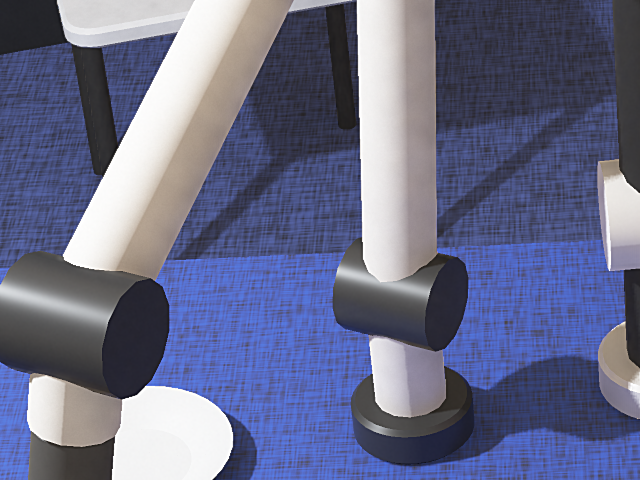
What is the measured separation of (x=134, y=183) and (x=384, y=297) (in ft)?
1.460

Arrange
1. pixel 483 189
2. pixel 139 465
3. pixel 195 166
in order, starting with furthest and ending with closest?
pixel 483 189 > pixel 139 465 > pixel 195 166

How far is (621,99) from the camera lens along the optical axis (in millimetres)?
1991

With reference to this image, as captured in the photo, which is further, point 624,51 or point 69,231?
point 69,231

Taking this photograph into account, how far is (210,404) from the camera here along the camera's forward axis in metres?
2.161

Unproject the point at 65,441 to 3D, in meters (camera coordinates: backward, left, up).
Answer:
(-1.612, 0.157, -0.124)

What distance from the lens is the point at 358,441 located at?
212.5 cm

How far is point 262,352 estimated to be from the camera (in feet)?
7.380

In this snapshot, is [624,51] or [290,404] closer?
[624,51]

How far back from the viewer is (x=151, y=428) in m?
2.170

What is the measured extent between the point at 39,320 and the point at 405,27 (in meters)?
0.470

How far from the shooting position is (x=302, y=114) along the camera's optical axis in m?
4.046

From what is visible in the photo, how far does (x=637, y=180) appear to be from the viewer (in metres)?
2.017

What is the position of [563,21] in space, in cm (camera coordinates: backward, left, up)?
(-420.4, -39.1, 35.1)

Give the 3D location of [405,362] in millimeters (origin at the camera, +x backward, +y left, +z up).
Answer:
(-2068, -68, -97)

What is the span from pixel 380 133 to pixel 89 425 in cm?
45.4

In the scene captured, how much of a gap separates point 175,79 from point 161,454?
551 mm

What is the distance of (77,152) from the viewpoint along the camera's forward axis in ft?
13.187

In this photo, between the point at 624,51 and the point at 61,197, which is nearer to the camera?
the point at 624,51

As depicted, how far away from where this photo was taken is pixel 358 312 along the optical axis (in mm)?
2046

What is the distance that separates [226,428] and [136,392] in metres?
0.534

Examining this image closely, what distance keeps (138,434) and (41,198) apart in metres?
1.790

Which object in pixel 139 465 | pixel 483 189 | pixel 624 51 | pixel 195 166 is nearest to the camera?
pixel 195 166
